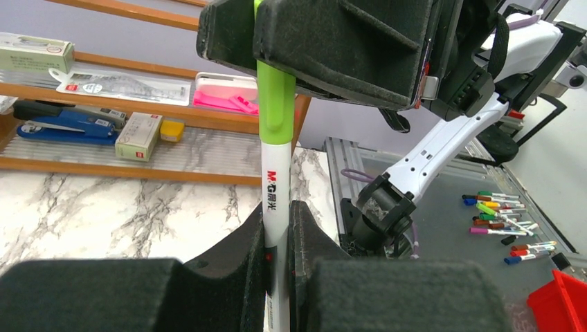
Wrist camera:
measured depth of point (44,220) (millimetres)	436
more distant of point (172,190) / point (554,108)	point (554,108)
point (253,256) vs point (16,161) nearer	point (253,256)
point (418,312) depth from viewpoint (millimetres)	31
